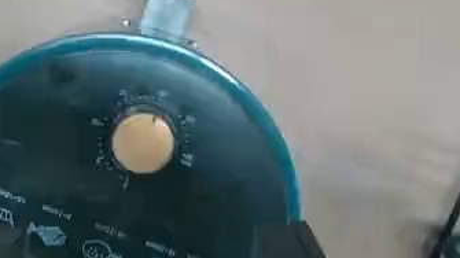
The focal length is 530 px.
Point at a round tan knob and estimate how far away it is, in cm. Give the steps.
Location: (142, 142)
Endpoints: (121, 164), (164, 121)
Span in pixels = sqrt((164 - 121)^2 + (164 - 121)^2) = 61 px
Real span ≈ 3.0 cm
Depth = focal length * real span / span in pixels = 530 * 3.0 / 61 = 26.1 cm
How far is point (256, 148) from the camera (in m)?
0.290
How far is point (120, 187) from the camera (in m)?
0.283
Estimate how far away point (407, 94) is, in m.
0.573
